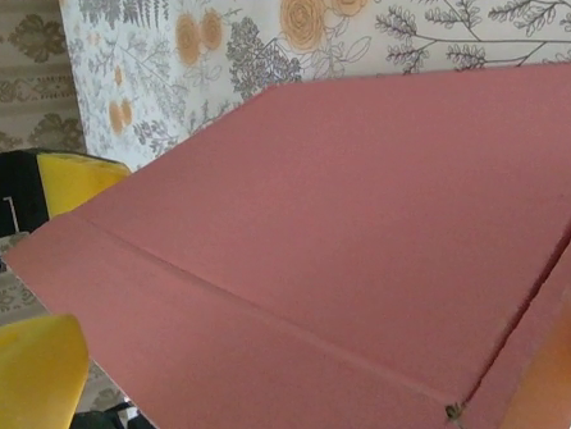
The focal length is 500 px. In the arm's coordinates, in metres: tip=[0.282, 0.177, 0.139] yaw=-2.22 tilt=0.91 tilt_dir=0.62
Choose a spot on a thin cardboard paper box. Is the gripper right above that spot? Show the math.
Thin cardboard paper box: at (365, 254)
Going straight down, the gripper lands at: (333, 334)
Gap right in the image ≈ -0.009 m (as if seen from straight overhead; perspective puts the point's pixel right of the landing spot)
Gap up in the image ≈ 0.008 m
Image right, in the arm's axes = (cos(yaw), sin(yaw)) = (cos(-2.22), sin(-2.22)) = (-0.605, -0.797)
Image up, in the arm's axes = (-sin(yaw), cos(yaw)) = (0.797, -0.605)
Move = gap right × image right + gap up × image up = -0.009 × (-0.605, -0.797) + 0.008 × (0.797, -0.605) = (0.012, 0.002) m
Target = tip + move = (0.282, 0.177) + (0.012, 0.002) = (0.294, 0.179) m
Distance to move = √(0.012² + 0.002²) = 0.012 m
Lined up (within 0.02 m)? 0.012 < 0.02, so yes
